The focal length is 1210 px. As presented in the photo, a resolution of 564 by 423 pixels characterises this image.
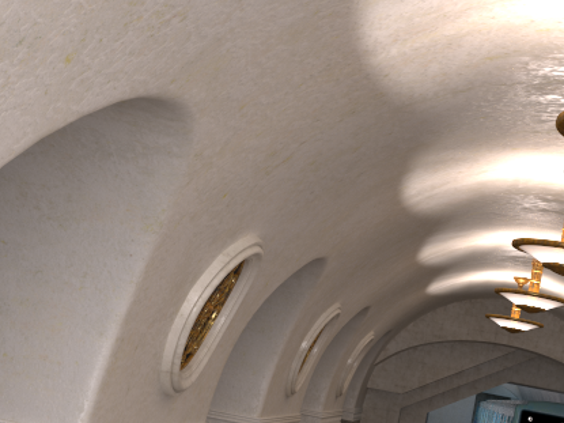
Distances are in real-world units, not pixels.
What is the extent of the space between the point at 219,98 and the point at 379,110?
2084 mm

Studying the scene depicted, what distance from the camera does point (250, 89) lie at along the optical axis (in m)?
5.93

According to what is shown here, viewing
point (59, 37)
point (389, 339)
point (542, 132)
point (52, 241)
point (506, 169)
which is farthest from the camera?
point (389, 339)

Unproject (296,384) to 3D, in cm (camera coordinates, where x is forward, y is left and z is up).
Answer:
(1440, -18, -205)

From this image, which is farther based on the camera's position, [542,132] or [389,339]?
[389,339]

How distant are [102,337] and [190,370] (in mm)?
1880

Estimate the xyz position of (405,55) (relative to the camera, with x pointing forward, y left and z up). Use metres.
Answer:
(6.69, -0.69, 0.87)

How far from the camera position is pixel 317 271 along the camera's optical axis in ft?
39.0

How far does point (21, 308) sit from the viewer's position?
6.87 m

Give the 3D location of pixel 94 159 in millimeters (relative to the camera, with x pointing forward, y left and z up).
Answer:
(6307, 947, 263)

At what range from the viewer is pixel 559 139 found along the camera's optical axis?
9523mm

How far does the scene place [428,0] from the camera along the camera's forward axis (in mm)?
5913

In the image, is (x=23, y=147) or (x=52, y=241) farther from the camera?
(x=52, y=241)

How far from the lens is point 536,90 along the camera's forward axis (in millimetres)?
8036

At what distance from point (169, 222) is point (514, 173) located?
5234mm

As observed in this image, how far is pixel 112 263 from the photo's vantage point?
6702 mm

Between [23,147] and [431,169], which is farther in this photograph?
[431,169]

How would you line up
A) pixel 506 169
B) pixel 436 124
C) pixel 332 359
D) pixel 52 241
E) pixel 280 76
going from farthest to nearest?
1. pixel 332 359
2. pixel 506 169
3. pixel 436 124
4. pixel 52 241
5. pixel 280 76

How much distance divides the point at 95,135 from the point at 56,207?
25.5 inches

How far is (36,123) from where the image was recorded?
446 cm

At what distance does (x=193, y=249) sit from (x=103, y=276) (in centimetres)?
77

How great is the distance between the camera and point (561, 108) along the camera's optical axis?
27.9ft

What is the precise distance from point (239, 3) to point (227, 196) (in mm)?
2367
